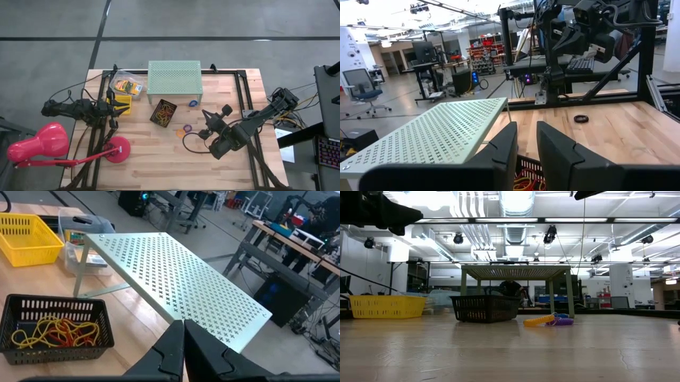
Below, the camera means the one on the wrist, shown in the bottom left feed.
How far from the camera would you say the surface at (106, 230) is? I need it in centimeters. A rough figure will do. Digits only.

68

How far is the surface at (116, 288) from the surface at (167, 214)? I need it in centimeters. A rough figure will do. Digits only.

332

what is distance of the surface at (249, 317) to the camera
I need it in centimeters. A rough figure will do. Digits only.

39

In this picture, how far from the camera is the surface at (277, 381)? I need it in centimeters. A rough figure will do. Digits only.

4

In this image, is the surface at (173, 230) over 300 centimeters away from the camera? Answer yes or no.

yes

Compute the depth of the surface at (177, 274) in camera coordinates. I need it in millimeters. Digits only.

409

